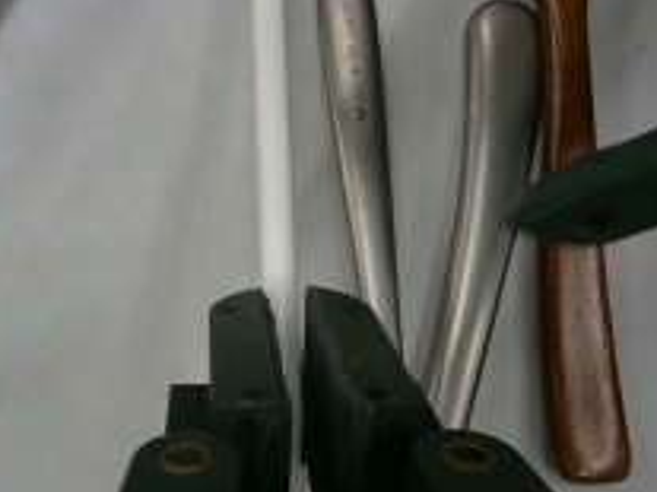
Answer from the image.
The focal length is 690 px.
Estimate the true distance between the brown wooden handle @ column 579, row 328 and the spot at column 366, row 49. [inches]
about 3in
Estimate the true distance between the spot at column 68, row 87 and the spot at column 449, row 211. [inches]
about 4in
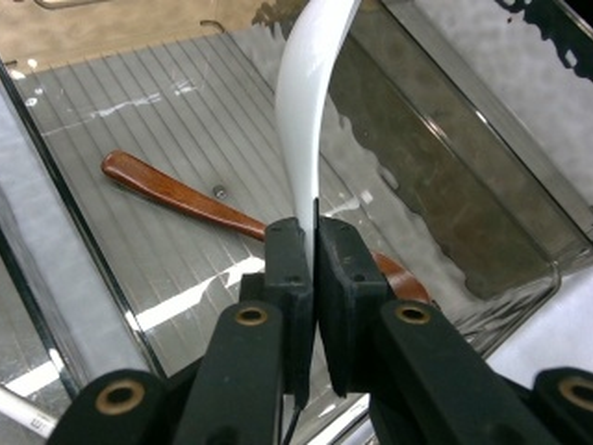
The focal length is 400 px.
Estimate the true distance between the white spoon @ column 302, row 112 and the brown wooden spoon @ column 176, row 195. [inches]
about 5in
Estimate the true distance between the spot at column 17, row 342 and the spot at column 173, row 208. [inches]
about 4in
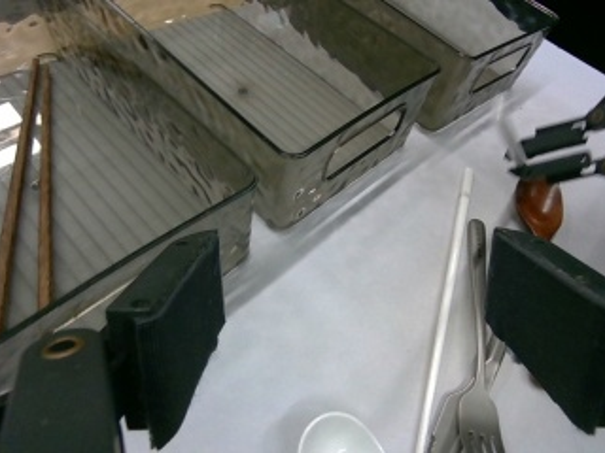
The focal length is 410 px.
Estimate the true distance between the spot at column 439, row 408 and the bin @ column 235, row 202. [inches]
about 6in
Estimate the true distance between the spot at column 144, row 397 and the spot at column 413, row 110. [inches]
about 11in
